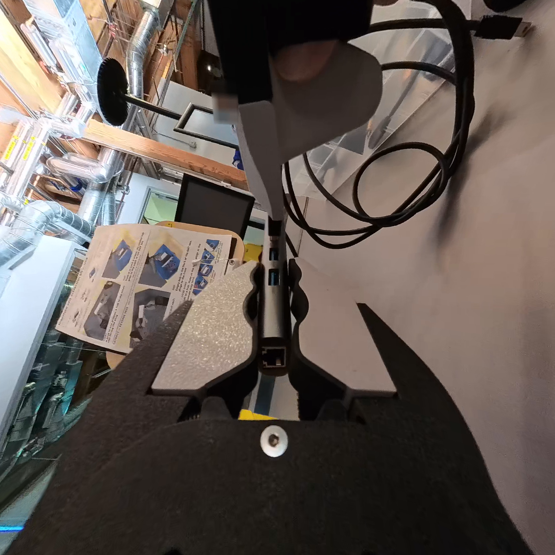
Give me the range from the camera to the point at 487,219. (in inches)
6.0 inches
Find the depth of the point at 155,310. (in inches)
19.3 inches
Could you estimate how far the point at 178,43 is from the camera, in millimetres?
4587 millimetres
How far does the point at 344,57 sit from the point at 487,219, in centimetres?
13.9 centimetres
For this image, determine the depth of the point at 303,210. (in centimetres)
57.7 centimetres
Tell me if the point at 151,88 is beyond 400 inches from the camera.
no
